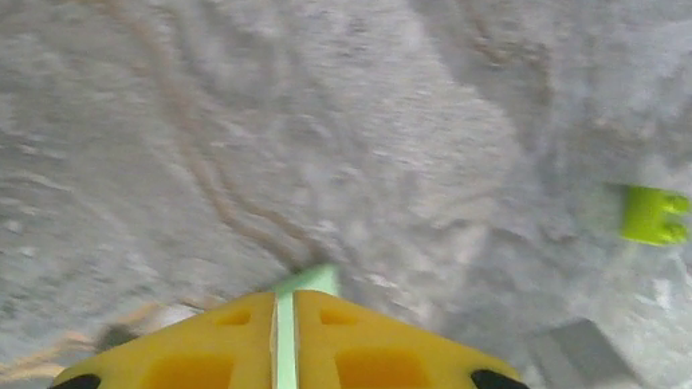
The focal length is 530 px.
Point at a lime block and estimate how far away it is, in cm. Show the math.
Location: (652, 212)
Opposite edges: (652, 244), (659, 189)
Apparent size = √((659 − 652)² + (244 − 189)²) = 55 px
True size ≈ 3.1 cm
Distance from the camera = focal length × true size / apparent size = 530 × 3.1 / 55 = 29.9 cm
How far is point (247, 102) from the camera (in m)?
0.151
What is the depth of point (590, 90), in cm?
27.6
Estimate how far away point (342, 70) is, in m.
0.171
